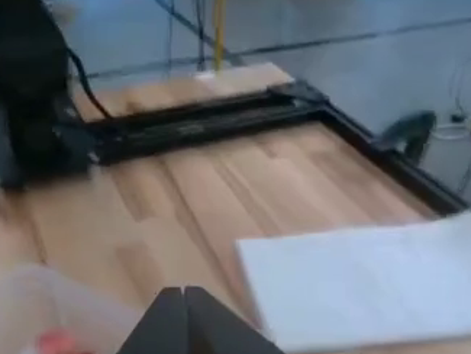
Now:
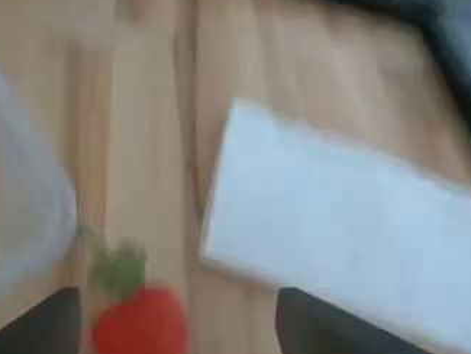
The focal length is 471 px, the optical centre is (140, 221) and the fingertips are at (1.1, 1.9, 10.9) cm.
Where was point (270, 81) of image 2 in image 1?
[250, 213]
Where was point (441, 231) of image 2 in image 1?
[410, 260]
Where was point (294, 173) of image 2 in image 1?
[302, 270]
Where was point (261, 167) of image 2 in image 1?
[280, 277]
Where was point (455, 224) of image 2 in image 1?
[416, 251]
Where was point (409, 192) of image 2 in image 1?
[377, 245]
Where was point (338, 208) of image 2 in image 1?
[340, 278]
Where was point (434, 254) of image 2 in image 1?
[414, 279]
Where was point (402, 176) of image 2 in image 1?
[368, 237]
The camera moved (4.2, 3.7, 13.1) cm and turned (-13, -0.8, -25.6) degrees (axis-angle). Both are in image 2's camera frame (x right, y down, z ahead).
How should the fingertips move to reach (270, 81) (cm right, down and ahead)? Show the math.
In image 1: (250, 213)
Lens distortion: small
Without the rotation = (250, 213) rotated by (13, 0.8, 25.6) degrees = (275, 159)
Shift in y = 159 - 81 = 78 px
Pixels from centre = 159 - 221 = -62 px
Depth = (focal length * move down - pixels from centre * move ahead) / shift = (471 * 3.7 - (-62) * 13.1) / 78 = (1742.7 - (-812.2)) / 78 = 2554.9 / 78 = 32.8 cm
Right of the camera = (x - centre x) * depth / focal length = (270 - 140) * 32.8 / 471 = 9.1 cm
Down from the camera = (y - centre y) * depth / focal length = (81 - 221) * 32.8 / 471 = -9.7 cm
Offset = (right, down, depth) - fingertips = (9.1, -9.7, 32.8) - (1.1, 1.9, 10.9) = (8.0, -11.6, 21.9) cm
Would the fingertips close on that exact spot? no
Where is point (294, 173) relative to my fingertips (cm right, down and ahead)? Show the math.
In image 1: (302, 270)
Lens distortion: small
Without the rotation = (302, 270) rotated by (13, 0.8, 25.6) degrees = (293, 232)
Shift in y = 232 - 173 = 59 px
Pixels from centre = 232 - 221 = 11 px
Depth = (focal length * move down - pixels from centre * move ahead) / shift = (471 * 3.7 - 11 * 13.1) / 59 = (1742.7 - 144.1) / 59 = 1598.6 / 59 = 27.1 cm
Right of the camera = (x - centre x) * depth / focal length = (294 - 140) * 27.1 / 471 = 8.9 cm
Down from the camera = (y - centre y) * depth / focal length = (173 - 221) * 27.1 / 471 = -2.8 cm
Offset = (right, down, depth) - fingertips = (8.9, -2.8, 27.1) - (1.1, 1.9, 10.9) = (7.8, -4.7, 16.2) cm
Would the fingertips close on that exact spot? no
